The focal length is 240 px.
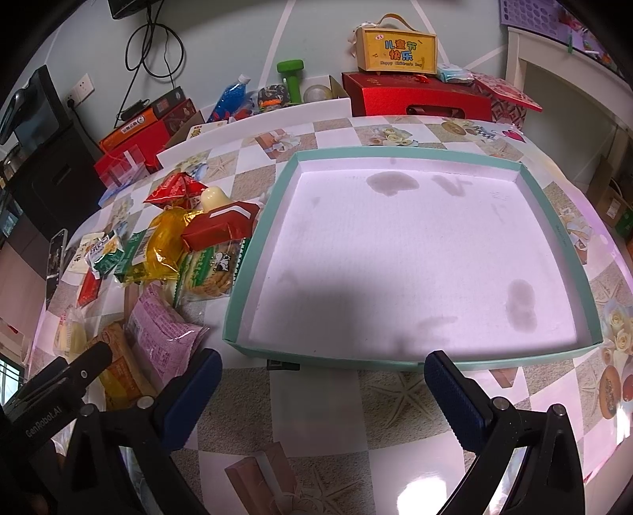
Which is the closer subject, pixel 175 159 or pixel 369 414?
pixel 369 414

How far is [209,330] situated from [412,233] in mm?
196

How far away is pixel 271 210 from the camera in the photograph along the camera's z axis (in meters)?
0.22

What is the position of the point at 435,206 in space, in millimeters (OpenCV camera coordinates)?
(116, -73, 219)

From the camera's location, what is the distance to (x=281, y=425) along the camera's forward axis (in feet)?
0.47

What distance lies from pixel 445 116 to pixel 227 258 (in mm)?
546

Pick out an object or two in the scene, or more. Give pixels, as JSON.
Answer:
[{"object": "shallow teal-rimmed box", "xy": [552, 222]}]

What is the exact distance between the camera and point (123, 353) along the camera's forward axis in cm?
16.1

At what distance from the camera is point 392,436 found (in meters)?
0.13

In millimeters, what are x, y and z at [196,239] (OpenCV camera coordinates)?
(-125, -40, 221)

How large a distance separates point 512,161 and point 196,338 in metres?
0.38

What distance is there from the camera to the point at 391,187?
0.798 ft

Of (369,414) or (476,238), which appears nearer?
(369,414)

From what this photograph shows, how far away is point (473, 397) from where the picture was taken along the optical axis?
6.5 cm

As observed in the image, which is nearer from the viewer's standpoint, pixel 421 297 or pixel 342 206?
pixel 421 297

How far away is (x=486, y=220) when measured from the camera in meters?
0.20

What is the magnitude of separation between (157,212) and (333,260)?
30.1 centimetres

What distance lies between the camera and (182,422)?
0.06 metres
